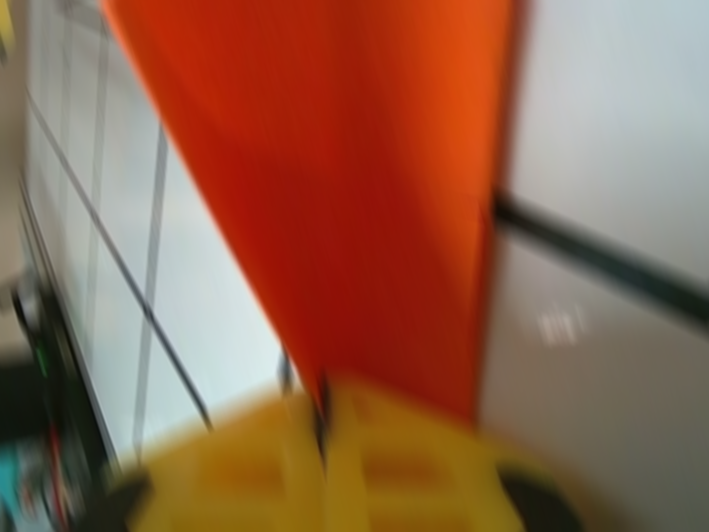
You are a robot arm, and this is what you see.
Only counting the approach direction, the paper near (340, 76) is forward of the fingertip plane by 1.0 cm.
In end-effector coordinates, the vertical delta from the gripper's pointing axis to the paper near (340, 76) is 5.4 cm up.
